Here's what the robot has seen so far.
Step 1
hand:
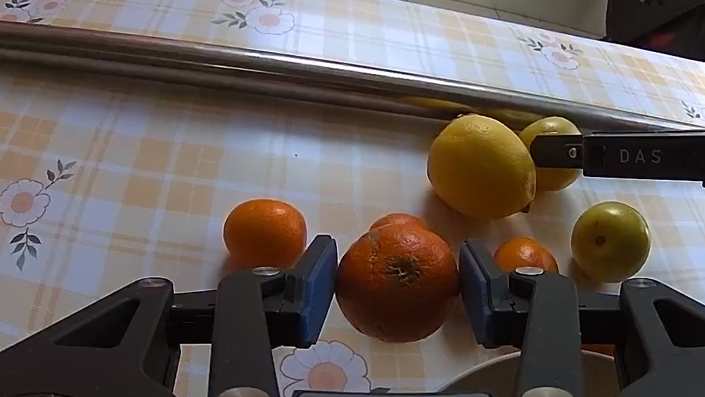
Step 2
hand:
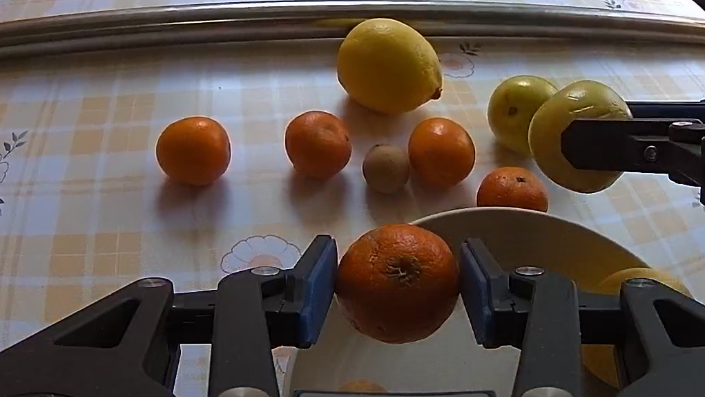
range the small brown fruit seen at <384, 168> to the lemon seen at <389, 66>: 6.2 cm
